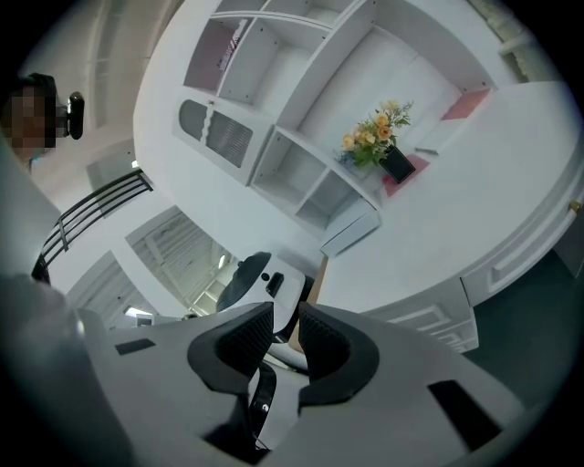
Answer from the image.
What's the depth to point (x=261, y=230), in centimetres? 121.6cm
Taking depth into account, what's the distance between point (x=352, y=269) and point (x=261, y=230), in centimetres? 92.8cm
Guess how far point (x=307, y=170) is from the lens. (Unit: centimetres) 74.7cm
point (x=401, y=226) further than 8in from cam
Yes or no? Yes
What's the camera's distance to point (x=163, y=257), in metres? 2.170m
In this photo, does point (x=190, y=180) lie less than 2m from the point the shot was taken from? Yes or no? Yes
